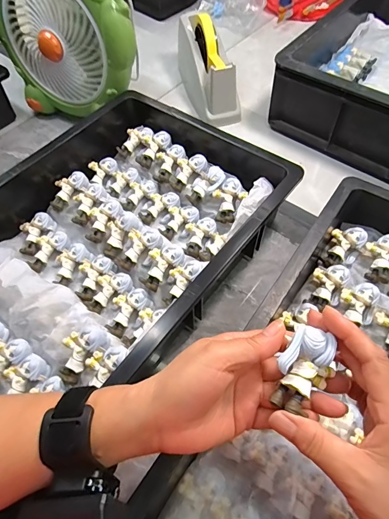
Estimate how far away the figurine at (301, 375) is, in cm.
24.3
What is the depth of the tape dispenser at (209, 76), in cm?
64.2
